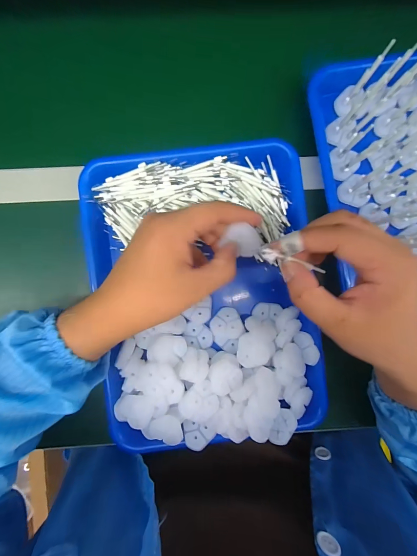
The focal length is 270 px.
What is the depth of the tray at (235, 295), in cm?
30.8
